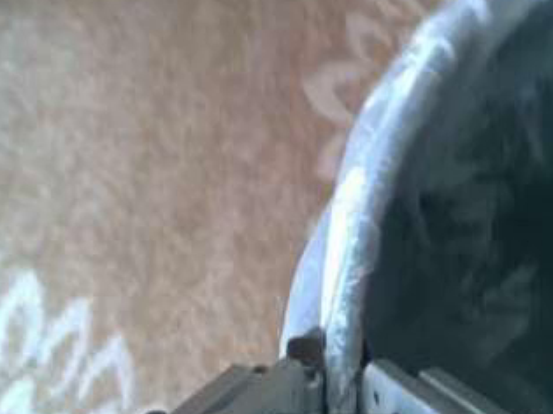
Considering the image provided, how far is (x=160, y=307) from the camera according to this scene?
439mm

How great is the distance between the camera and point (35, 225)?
1.526 ft

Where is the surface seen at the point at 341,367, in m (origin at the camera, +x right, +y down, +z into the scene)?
(0.019, 0.035, 0.169)

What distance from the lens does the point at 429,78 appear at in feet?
0.589

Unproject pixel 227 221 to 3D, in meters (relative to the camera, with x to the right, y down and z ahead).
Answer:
(-0.039, 0.008, 0.452)

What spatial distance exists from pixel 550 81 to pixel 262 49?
1.004ft

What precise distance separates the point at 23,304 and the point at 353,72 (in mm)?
298

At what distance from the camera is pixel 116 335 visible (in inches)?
17.18

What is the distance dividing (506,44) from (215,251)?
0.291 meters

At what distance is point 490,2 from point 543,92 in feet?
0.160

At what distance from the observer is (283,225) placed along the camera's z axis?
1.466 feet

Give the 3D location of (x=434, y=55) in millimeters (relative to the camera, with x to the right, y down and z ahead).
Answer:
(51, -37, 179)

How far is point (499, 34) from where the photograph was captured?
0.187 metres

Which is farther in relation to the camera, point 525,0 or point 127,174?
point 127,174

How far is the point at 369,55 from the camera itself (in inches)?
18.77

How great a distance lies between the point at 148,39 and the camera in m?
0.499

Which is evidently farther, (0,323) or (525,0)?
(0,323)

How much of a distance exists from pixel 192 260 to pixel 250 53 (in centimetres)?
14.3

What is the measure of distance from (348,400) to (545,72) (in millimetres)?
121

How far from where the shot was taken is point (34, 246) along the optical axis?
0.461m
